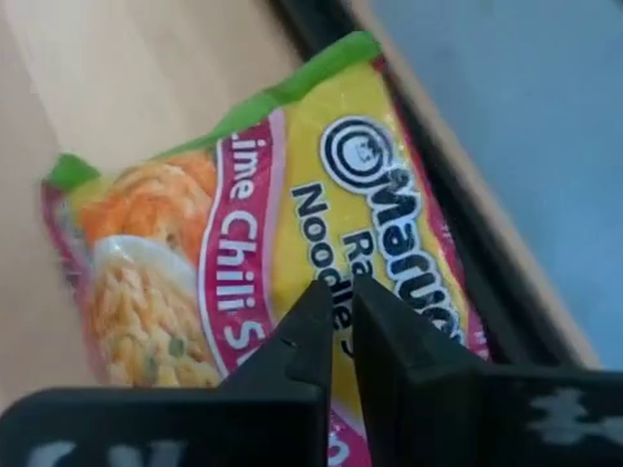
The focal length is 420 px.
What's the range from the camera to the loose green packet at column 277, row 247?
About 105mm.
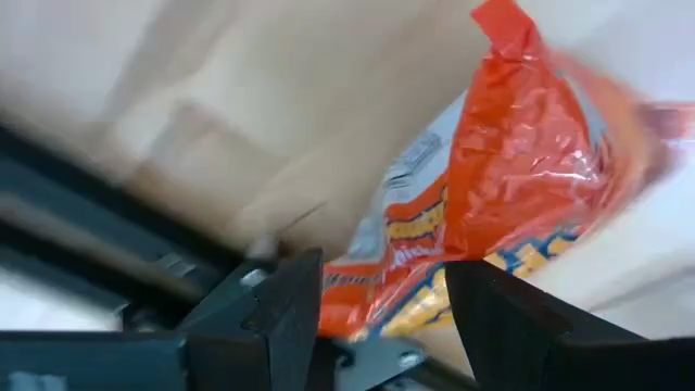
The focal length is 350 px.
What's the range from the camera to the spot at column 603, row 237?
About 179mm.
